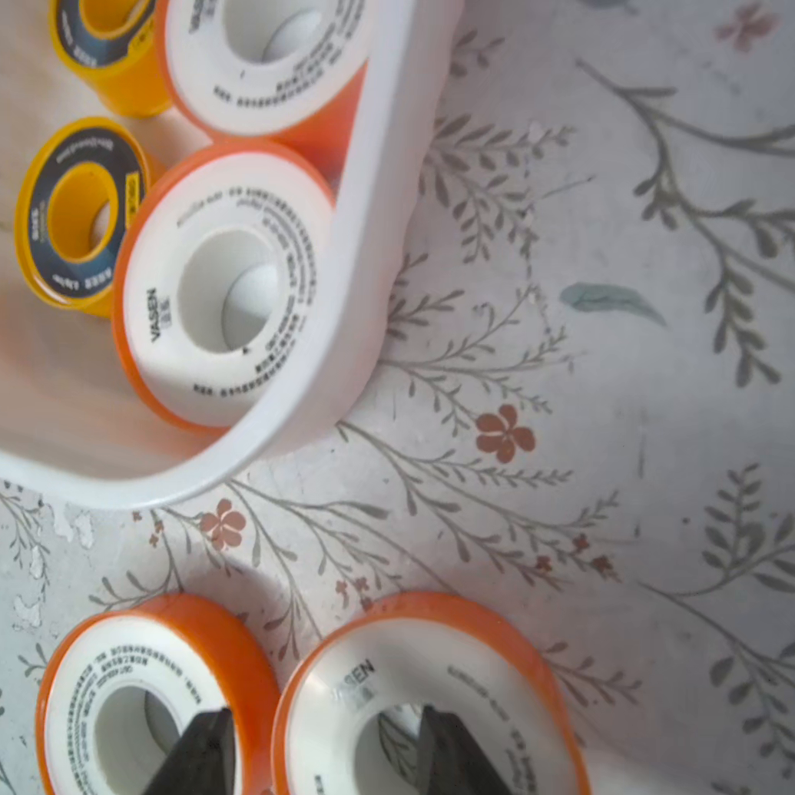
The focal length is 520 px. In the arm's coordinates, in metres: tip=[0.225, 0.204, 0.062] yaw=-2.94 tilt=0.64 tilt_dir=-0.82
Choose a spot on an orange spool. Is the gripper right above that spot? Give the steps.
Orange spool: at (349, 694)
Spot straight below the gripper: (367, 693)
Gap right in the picture ≈ -0.004 m
Gap up in the picture ≈ -0.001 m
Picture right, in the arm's axes = (cos(yaw), sin(yaw)) = (cos(-2.94), sin(-2.94)) = (-0.980, -0.200)
Picture up, in the arm's axes = (-sin(yaw), cos(yaw)) = (0.200, -0.980)
Move = gap right × picture right + gap up × picture up = -0.004 × (-0.980, -0.200) + (-0.001) × (0.200, -0.980) = (0.004, 0.002) m
Target = tip + move = (0.225, 0.204) + (0.004, 0.002) = (0.229, 0.206) m
Distance to move = √(0.004² + 0.002²) = 0.004 m
Lined up (within 0.02 m)? 0.004 < 0.02, so yes
